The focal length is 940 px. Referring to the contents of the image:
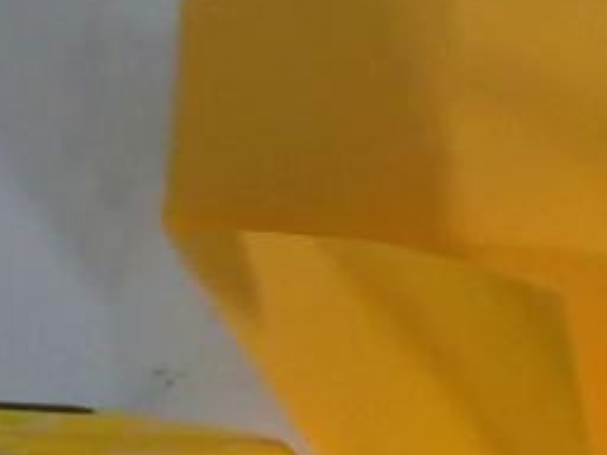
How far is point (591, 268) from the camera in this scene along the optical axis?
0.361 ft

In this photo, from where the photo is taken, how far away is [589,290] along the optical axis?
110 millimetres

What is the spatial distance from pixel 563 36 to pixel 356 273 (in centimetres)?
4.2

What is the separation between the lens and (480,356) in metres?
0.117

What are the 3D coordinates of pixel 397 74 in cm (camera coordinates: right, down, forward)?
(1.3, -2.0, 13.0)

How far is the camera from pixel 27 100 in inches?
7.14

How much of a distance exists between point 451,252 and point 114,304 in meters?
0.068

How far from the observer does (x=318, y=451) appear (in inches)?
5.31

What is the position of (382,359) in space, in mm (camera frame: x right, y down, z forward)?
(11, 18, 127)

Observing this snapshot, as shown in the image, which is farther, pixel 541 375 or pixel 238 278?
pixel 238 278

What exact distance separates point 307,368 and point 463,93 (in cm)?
4.5

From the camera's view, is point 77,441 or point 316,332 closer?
point 77,441

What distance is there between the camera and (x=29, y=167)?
18.1 cm

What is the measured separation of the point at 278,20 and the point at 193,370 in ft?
0.185

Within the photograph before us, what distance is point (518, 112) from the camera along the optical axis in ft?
0.386

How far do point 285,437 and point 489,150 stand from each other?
0.177 ft

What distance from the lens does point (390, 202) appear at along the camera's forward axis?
0.129 m

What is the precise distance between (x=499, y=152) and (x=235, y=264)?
47mm

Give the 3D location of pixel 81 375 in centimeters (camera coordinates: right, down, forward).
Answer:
(-3.9, 2.7, 17.1)

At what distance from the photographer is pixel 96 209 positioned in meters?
0.169
